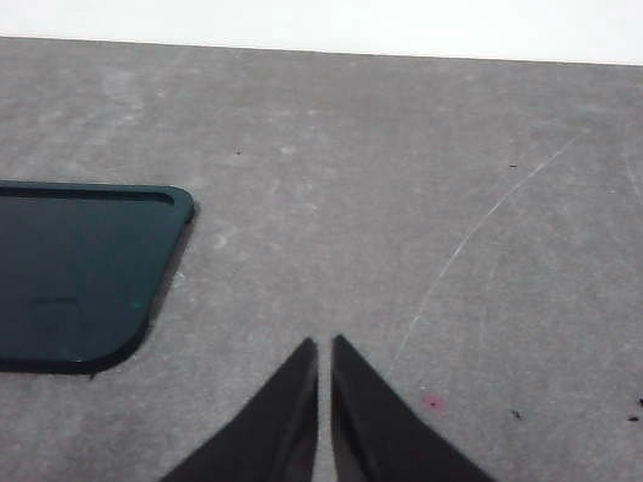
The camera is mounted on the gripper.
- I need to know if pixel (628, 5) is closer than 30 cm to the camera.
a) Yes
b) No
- b)
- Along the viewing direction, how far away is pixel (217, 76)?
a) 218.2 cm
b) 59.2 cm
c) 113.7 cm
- b)
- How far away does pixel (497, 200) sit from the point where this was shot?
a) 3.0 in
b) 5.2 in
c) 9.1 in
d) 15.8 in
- d)
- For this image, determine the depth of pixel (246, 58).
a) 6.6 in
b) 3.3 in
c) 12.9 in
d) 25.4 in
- d)
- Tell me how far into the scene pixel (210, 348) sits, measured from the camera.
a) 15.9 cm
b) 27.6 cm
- b)
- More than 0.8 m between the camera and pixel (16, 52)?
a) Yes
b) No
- b)
